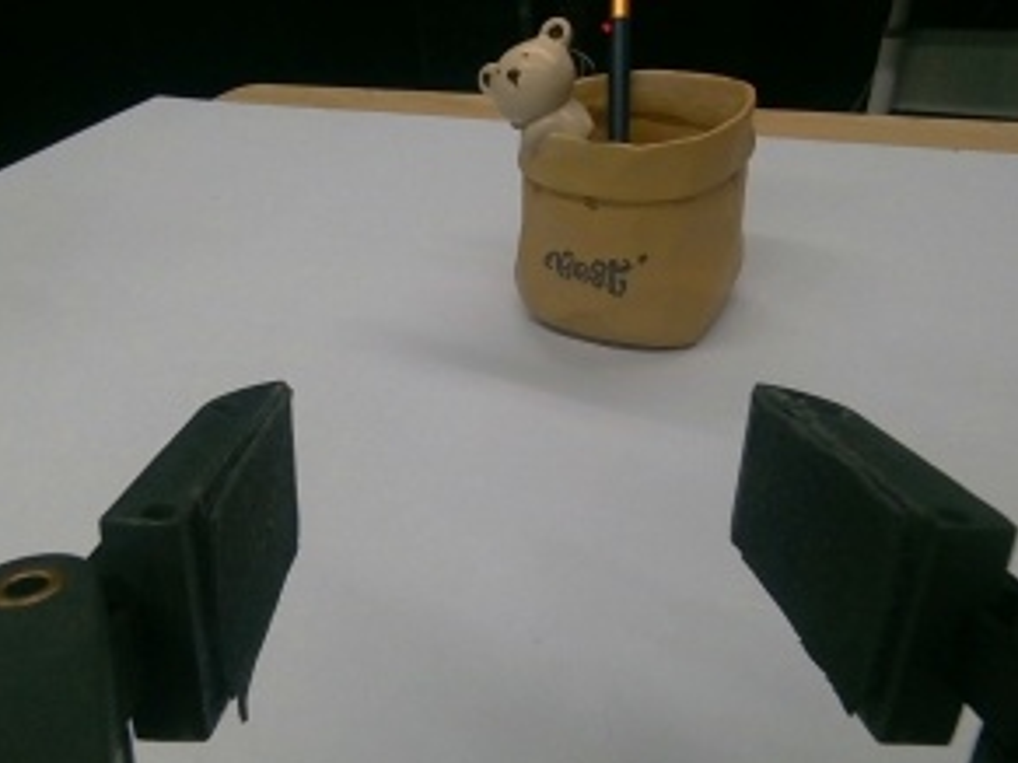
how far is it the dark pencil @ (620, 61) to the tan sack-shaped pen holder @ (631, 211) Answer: 6.1 cm
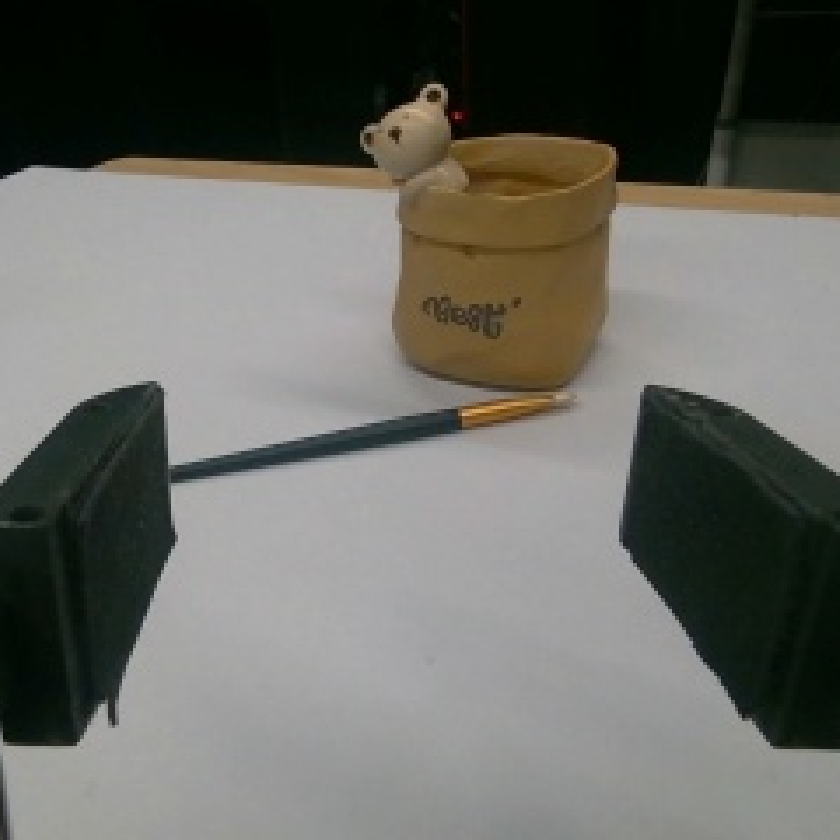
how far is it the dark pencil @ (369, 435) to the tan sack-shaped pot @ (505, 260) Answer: 7.7 cm
